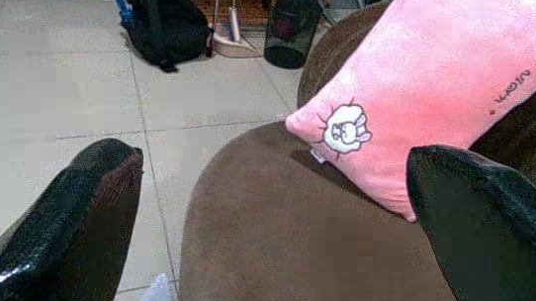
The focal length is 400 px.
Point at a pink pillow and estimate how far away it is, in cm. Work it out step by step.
Pixel: (467, 43)
Edge pixels: (373, 29), (490, 125)
Size in the image = √((490 - 373)² + (125 - 29)²) = 151 px
Actual size ≈ 20.9 cm
Depth = focal length · actual size / size in the image = 400 · 20.9 / 151 = 55.4 cm
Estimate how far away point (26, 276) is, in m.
0.058
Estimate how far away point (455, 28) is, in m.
0.532
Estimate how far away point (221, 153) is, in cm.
71.5
